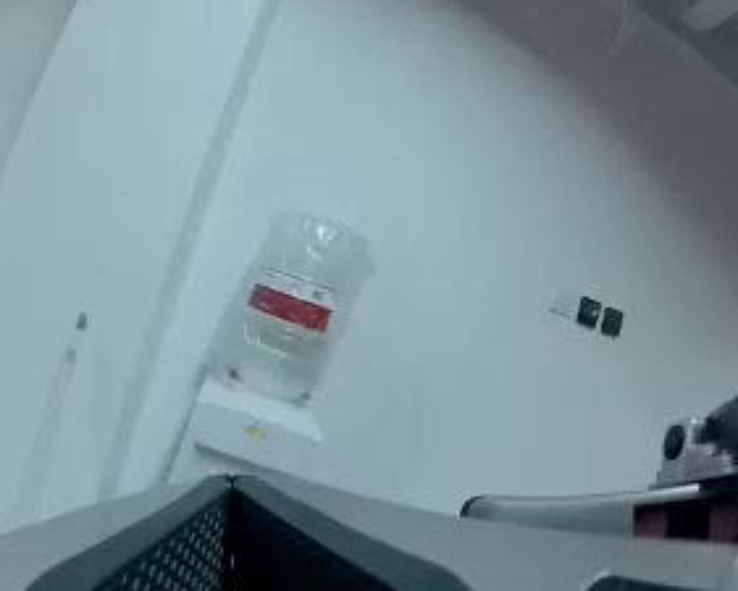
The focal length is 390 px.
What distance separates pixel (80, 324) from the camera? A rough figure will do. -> Pixel (80, 324) sits about 780 millimeters away.
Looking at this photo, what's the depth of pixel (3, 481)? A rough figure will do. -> Roughly 721 millimeters from the viewpoint.
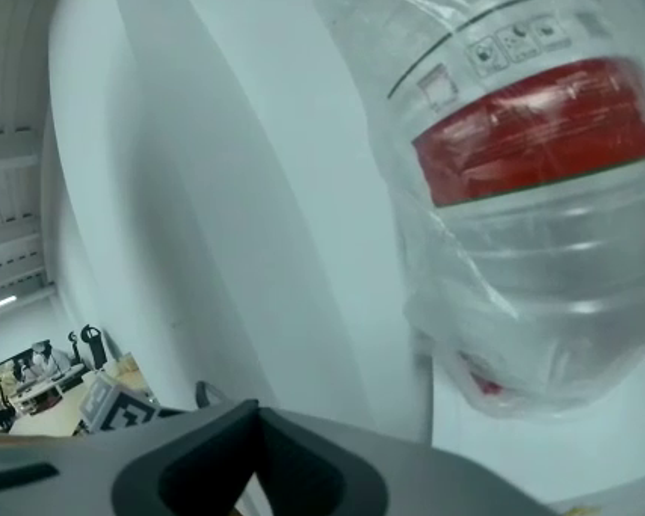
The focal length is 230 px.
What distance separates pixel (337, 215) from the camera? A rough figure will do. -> Pixel (337, 215) sits about 429 millimeters away.
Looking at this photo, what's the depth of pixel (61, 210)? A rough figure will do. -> Roughly 1232 millimeters from the viewpoint.
